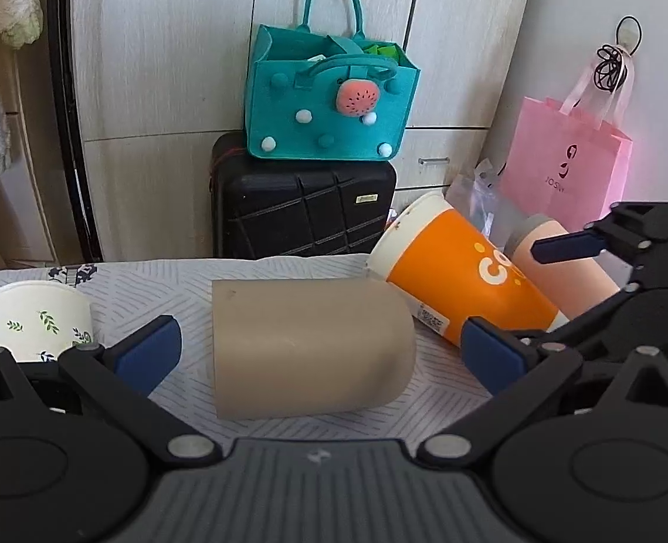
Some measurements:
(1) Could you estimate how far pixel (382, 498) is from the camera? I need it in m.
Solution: 0.053 meters
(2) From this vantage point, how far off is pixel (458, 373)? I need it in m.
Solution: 0.287 meters
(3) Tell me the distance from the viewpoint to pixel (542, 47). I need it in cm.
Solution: 91.8 centimeters
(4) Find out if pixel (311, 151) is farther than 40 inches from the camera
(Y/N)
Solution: N
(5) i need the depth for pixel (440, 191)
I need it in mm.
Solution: 1238 millimeters
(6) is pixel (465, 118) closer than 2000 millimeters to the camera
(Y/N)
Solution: Y
